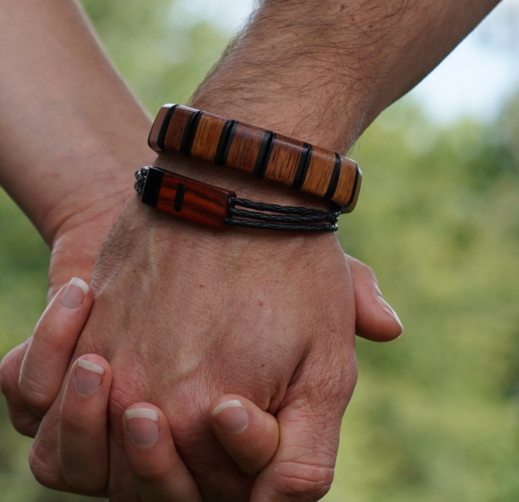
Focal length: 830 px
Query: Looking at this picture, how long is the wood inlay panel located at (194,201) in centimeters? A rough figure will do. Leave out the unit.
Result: 2
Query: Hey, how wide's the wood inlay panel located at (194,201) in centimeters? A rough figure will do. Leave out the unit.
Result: 1
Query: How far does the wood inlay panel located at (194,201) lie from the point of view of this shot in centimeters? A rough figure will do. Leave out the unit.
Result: 25
